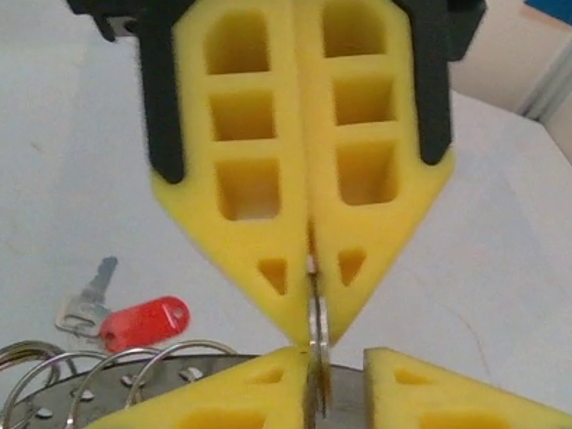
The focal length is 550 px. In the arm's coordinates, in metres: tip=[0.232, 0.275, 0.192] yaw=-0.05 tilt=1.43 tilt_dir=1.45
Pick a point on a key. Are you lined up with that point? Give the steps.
Key: at (145, 323)
Spot straight below the gripper: below the picture
Error right in the picture ≈ -0.023 m
Error up in the picture ≈ 0.127 m
Picture right, in the arm's axes = (cos(yaw), sin(yaw)) = (cos(-0.05), sin(-0.05)) = (0.999, -0.050)
Picture up, in the arm's axes = (-sin(yaw), cos(yaw)) = (0.050, 0.999)
Move = error right × picture right + error up × picture up = -0.023 × (0.999, -0.050) + 0.127 × (0.050, 0.999) = (-0.017, 0.128) m
Target = tip + move = (0.232, 0.275) + (-0.017, 0.128) = (0.215, 0.403) m
Length of the move = √((-0.017)² + 0.128²) = 0.129 m
Lined up (within 0.02 m)? 0.129 ≥ 0.02, so no
